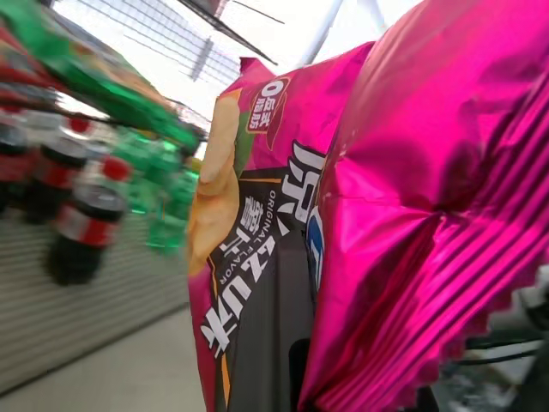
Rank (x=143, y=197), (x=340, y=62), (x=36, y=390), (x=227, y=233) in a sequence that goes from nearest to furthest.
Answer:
(x=340, y=62) < (x=227, y=233) < (x=36, y=390) < (x=143, y=197)

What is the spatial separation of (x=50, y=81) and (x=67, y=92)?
0.015 meters

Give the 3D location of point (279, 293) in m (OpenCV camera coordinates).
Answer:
(0.001, 0.018, 0.070)

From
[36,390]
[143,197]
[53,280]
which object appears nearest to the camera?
[36,390]

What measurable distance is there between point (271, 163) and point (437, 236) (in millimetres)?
76

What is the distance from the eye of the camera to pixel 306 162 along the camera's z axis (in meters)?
0.111

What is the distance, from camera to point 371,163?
6.6 centimetres

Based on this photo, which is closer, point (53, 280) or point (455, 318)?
point (455, 318)

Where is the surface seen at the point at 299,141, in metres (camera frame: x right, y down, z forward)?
(0.009, -0.023, 0.114)

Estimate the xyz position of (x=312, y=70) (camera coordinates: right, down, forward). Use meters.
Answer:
(0.013, -0.048, 0.117)

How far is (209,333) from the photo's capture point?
12.5 cm

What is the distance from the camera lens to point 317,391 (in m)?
0.063

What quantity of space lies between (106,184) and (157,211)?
0.521 ft

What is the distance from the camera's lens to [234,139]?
15.2cm

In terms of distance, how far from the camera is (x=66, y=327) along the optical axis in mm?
341

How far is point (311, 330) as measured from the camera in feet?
0.217

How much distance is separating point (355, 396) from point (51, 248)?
42.5 centimetres

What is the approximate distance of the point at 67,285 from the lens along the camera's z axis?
0.385 metres

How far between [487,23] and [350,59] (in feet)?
0.154

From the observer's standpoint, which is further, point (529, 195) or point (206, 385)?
point (206, 385)

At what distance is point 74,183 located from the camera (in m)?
0.440

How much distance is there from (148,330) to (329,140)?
37.2cm

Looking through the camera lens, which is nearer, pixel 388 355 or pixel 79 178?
pixel 388 355
